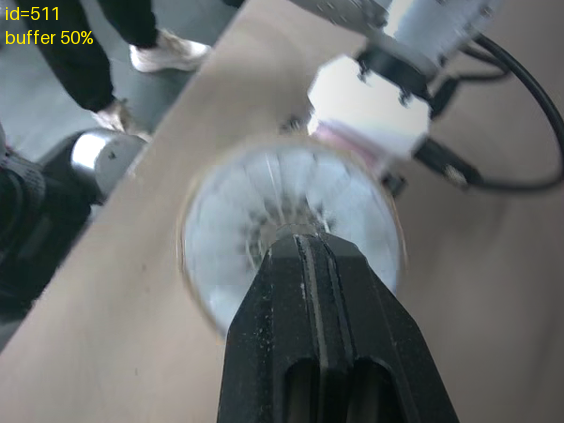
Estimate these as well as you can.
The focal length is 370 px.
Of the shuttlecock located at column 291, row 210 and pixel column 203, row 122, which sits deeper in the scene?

pixel column 203, row 122

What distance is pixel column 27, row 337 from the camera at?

23.3 centimetres

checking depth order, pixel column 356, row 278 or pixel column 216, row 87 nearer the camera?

pixel column 356, row 278

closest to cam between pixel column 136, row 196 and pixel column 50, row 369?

pixel column 50, row 369

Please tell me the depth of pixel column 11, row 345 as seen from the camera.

23.1 centimetres

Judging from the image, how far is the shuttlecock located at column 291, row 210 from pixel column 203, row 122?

19.1 centimetres

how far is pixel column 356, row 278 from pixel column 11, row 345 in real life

25.9 centimetres

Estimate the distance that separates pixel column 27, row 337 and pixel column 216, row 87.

22.8 centimetres

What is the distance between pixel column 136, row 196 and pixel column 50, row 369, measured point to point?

12.5 centimetres

